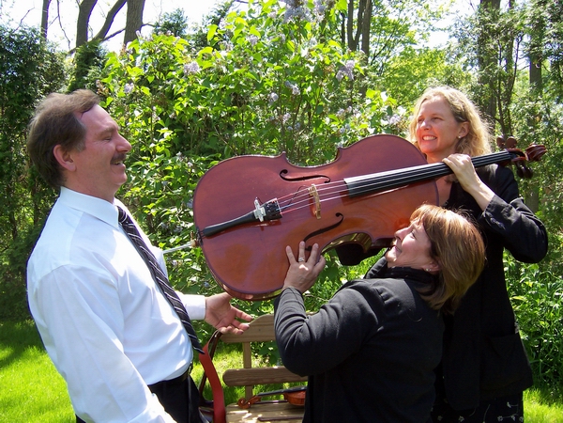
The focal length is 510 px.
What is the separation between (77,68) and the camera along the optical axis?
862cm

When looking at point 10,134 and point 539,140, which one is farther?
point 10,134

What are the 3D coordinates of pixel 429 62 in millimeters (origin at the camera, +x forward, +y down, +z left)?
(21688, -6336, -6296)

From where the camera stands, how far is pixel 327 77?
11.1 feet

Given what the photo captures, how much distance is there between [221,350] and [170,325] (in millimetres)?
3380

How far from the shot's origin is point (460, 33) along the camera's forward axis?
8.17 m

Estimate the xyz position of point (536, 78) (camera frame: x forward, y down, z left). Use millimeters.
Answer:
(7516, -1960, -3761)

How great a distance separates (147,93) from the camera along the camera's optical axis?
3662 millimetres

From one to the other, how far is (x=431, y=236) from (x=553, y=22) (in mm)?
5438

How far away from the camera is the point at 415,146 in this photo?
2135mm

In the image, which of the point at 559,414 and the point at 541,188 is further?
the point at 541,188

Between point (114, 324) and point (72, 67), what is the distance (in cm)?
825

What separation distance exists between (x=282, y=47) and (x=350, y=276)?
102 inches

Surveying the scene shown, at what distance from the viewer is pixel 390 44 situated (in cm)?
2211

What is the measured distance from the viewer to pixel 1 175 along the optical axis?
23.3ft

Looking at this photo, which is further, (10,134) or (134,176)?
(10,134)

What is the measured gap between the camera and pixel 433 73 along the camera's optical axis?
2150cm

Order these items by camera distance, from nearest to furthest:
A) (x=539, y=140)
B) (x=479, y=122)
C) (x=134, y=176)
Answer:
(x=479, y=122) → (x=134, y=176) → (x=539, y=140)

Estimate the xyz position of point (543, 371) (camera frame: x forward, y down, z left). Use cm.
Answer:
(407, 128, -210)

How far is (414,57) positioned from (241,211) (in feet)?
72.3

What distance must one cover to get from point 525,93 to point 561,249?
2.98 m

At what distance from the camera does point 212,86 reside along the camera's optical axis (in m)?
3.40

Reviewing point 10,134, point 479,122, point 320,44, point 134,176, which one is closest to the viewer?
point 479,122
